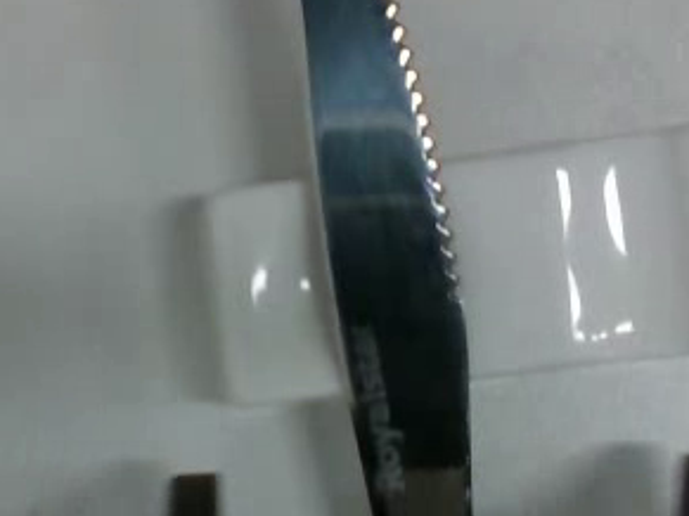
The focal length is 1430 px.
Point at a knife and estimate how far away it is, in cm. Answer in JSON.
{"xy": [387, 249], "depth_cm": 19.3}
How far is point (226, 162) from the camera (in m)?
0.216
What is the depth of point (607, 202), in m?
0.197
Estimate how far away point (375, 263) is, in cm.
19.3
